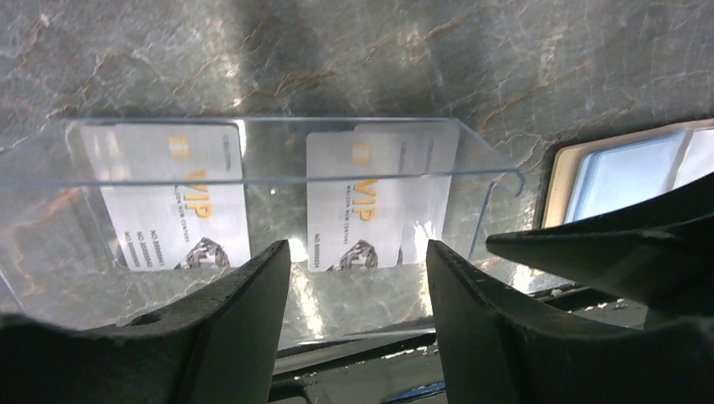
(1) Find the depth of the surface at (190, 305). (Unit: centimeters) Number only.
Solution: 8.2
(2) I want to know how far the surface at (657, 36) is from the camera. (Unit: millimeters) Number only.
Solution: 189
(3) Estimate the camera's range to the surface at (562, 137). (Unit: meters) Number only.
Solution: 0.212
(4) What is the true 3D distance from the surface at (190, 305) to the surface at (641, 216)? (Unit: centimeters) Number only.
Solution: 15.8
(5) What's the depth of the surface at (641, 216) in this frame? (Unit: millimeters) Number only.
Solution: 139
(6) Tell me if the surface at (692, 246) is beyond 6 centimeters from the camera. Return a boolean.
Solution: True
